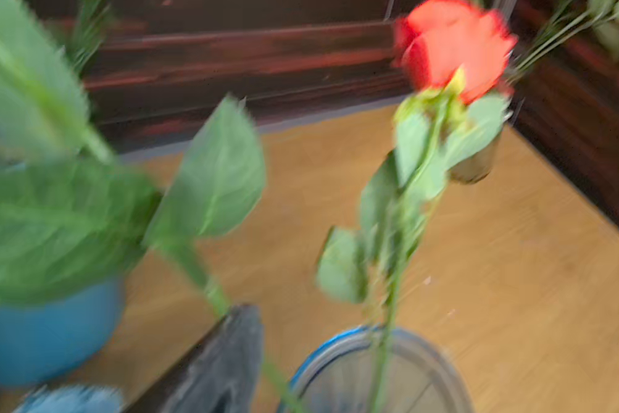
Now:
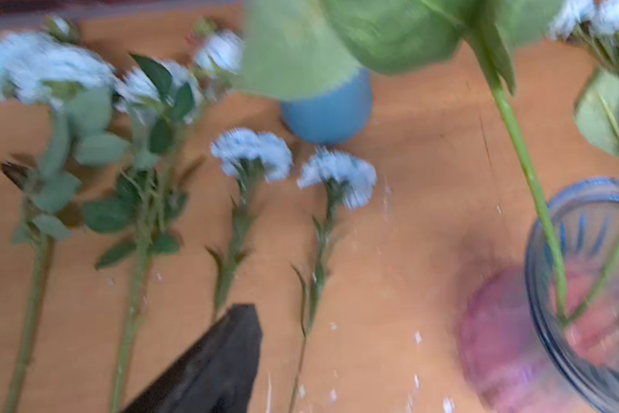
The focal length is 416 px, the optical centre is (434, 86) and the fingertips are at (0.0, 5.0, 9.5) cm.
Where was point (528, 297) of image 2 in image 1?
out of view
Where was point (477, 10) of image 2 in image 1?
[150, 218]
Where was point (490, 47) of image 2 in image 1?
[177, 246]
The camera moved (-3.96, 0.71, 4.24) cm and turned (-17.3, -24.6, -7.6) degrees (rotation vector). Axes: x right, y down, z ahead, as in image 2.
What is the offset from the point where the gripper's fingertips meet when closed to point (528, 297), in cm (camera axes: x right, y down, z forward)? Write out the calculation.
In image 1: out of view, so can't triangulate
Estimated depth ≈ 18.7 cm
Right of the camera ≈ 4.2 cm
Down from the camera ≈ 8.9 cm
Offset = (right, down, depth) - fingertips = (4.2, 8.9, 18.7) - (0.0, 5.0, 9.5) = (4.2, 3.9, 9.2) cm
Is that point where the fingertips would close? no
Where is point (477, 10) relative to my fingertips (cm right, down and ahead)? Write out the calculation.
In image 1: (150, 218)
Lens distortion: small
Corrected for the turn = (150, 218) rotated by (17.3, 24.6, 7.6) degrees = (364, 56)
Disparity in x = 364 - 477 = -113 px
Pixels from centre = 364 - 434 = -70 px
Depth = (focal length * move right - pixels from centre * move ahead) / disparity = (416 * (-3.96) - (-70) * 4.24) / (-113) = (-1647.36 - (-296.8)) / (-113) = -1350.56 / (-113) = 12.0 cm
Right of the camera = (x - centre x) * depth / focal length = (477 - 434) * 12.0 / 416 = 1.2 cm
Down from the camera = (y - centre y) * depth / focal length = (10 - 86) * 12.0 / 416 = -2.2 cm
Offset = (right, down, depth) - fingertips = (1.2, -2.2, 12.0) - (0.0, 5.0, 9.5) = (1.2, -7.2, 2.5) cm
Is that point where the fingertips would close? no
